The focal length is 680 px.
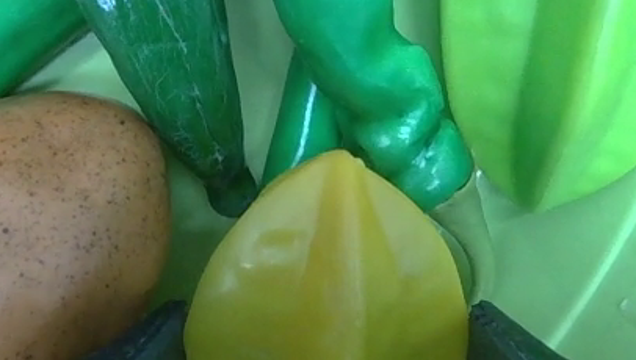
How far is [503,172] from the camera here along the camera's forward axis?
0.14 meters

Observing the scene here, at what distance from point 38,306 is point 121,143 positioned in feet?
0.09

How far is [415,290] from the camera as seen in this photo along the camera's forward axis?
0.402ft

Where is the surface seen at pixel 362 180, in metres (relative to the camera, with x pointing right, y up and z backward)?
(0.008, 0.000, -0.120)

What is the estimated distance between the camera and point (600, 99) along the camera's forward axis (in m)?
0.12

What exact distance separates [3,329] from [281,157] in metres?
0.06

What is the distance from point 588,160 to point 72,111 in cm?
9.7

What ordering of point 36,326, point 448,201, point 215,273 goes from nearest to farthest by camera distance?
point 36,326
point 215,273
point 448,201

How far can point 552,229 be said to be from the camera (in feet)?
0.53

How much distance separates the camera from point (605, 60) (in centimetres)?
11.4

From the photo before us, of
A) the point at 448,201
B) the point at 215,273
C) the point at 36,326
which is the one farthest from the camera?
the point at 448,201

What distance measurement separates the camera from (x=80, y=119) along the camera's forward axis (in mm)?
112

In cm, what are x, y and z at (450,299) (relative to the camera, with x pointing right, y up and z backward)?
(2.5, -2.3, -12.8)

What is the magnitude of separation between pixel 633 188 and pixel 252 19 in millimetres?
89

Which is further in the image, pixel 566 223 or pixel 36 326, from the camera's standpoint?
pixel 566 223

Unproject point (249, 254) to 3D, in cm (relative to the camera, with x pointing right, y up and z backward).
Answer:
(-1.2, -1.3, -12.0)

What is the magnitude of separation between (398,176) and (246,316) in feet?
0.13

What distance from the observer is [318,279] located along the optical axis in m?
0.12

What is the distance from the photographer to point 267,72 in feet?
0.48

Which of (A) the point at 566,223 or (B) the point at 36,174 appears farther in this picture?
(A) the point at 566,223

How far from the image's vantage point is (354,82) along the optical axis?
0.12 m

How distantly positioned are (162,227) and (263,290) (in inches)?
0.82

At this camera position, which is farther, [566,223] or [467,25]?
[566,223]
